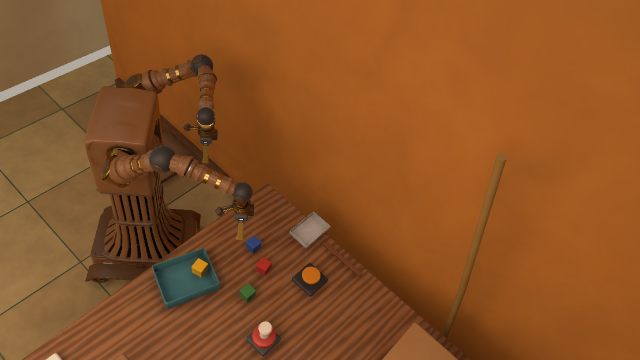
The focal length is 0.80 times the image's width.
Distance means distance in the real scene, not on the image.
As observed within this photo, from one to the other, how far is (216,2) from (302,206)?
1144mm

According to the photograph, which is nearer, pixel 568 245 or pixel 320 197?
pixel 568 245

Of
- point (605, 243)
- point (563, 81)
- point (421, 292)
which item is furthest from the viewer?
point (421, 292)

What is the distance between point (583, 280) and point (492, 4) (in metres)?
0.997

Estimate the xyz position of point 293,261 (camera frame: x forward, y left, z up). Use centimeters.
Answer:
(224.4, 11.6, -35.5)

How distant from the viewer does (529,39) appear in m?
1.457

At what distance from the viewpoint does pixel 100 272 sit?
8.940 ft

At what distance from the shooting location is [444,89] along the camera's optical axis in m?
1.756

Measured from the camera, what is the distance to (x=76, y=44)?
376.1 centimetres

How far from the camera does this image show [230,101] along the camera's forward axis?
2.787m

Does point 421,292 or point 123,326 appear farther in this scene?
point 421,292

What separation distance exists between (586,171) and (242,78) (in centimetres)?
165.0

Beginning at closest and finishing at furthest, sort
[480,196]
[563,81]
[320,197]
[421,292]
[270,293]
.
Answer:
[563,81] < [480,196] < [270,293] < [421,292] < [320,197]

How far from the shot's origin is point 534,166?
65.83 inches

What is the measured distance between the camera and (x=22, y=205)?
3046mm

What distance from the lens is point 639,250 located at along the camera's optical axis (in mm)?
1573

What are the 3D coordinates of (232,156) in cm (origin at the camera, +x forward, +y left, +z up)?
(312.0, 53.1, 14.2)

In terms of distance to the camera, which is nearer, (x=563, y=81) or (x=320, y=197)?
(x=563, y=81)

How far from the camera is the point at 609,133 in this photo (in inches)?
56.82

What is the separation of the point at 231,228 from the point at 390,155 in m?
0.776

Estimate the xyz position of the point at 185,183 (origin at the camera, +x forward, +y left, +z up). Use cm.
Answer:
(331.8, 86.7, -2.3)

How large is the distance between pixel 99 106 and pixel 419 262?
154.6 cm

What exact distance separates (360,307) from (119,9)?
229.6cm
